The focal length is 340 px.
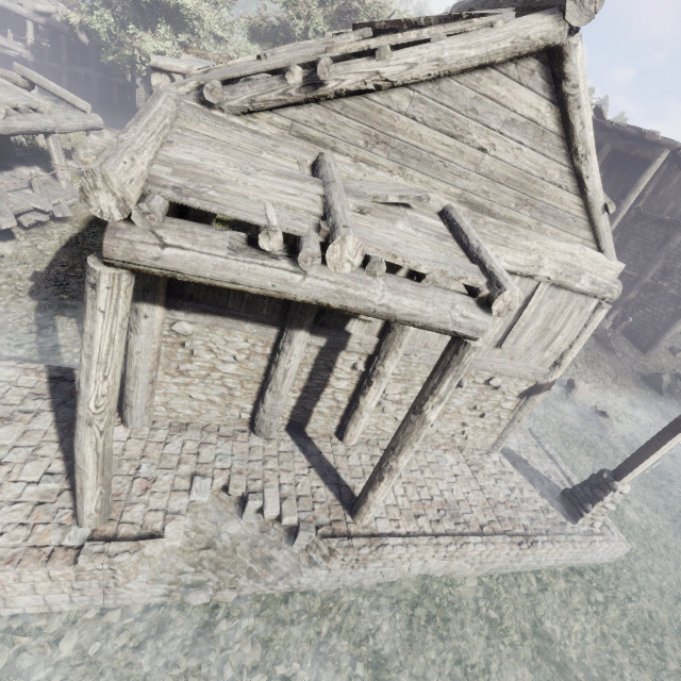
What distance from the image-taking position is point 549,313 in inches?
301

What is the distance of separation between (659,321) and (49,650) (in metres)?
26.1

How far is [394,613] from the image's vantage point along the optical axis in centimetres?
682

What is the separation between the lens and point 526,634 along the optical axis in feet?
23.7

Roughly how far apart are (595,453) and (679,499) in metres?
3.04

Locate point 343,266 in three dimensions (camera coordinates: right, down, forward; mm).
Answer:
(29, -816, 3758)

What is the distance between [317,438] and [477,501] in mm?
4272

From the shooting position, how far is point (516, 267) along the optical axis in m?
6.65

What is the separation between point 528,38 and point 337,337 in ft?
17.0

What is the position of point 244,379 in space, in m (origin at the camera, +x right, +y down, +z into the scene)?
(-2.01, 0.81, 7.11)

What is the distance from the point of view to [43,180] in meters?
12.7

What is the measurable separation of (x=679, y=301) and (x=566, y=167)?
18460 mm

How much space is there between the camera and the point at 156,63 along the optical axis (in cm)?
1091

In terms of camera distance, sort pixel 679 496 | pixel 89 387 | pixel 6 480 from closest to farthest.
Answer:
pixel 89 387 < pixel 6 480 < pixel 679 496

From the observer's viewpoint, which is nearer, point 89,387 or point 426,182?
point 89,387

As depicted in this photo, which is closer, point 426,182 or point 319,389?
point 426,182

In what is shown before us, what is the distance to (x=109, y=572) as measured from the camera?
5090mm

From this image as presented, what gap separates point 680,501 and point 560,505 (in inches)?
262

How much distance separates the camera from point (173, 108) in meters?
4.28

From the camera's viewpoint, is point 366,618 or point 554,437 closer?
point 366,618

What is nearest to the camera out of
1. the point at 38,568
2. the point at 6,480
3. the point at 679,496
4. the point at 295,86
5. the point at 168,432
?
the point at 295,86

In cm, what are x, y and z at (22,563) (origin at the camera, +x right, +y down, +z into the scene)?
(-440, 309, 472)

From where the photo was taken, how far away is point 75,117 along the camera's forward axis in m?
12.6
